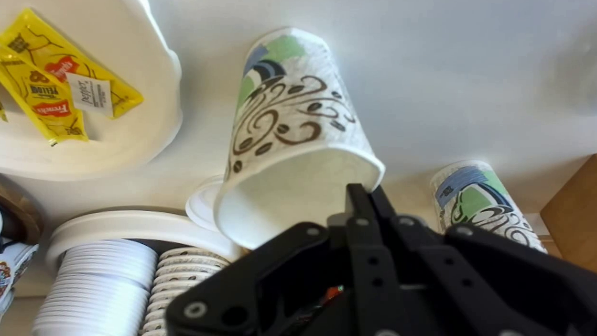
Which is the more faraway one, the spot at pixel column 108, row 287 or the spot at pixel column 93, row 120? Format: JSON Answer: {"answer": "spot at pixel column 108, row 287"}
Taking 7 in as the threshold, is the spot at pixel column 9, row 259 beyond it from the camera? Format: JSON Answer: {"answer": true}
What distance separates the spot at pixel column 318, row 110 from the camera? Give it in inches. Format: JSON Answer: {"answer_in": 6.1}
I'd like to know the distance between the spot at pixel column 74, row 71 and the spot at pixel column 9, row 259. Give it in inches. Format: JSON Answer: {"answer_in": 7.7}
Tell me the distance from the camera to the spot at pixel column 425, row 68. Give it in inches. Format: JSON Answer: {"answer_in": 9.5}
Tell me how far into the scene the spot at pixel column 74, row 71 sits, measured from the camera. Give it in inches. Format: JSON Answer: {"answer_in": 8.9}
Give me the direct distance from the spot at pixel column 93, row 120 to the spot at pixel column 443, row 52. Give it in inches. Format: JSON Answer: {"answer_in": 9.9}
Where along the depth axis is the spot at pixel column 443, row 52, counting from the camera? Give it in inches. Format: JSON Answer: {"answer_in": 9.1}
